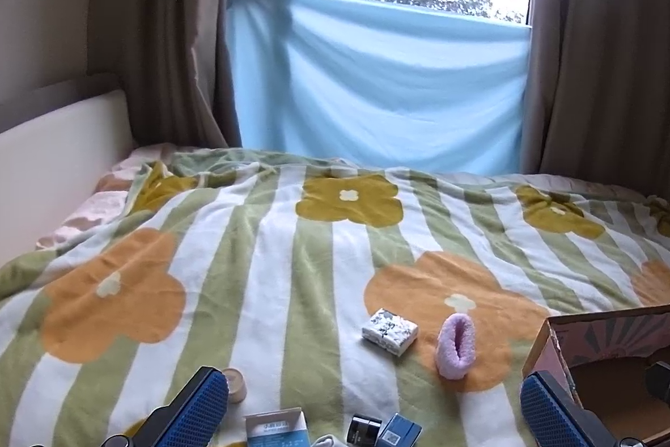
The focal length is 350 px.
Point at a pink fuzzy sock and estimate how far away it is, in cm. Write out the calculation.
Position in the image: (456, 345)
Edge pixels: (453, 381), (460, 313)
Size in the image = sqrt((460 - 453)**2 + (381 - 313)**2) = 68 px
Actual size ~ 8.4 cm
Distance from the camera = focal length * actual size / size in the image = 350 * 8.4 / 68 = 43.2 cm
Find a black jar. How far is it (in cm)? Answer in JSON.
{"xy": [364, 430], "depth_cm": 33.9}
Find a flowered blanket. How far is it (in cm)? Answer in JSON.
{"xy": [274, 266], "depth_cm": 54.7}
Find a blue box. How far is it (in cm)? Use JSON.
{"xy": [399, 436], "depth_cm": 33.3}
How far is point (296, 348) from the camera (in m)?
0.430
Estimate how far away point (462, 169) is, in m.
1.268
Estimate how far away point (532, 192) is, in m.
0.902
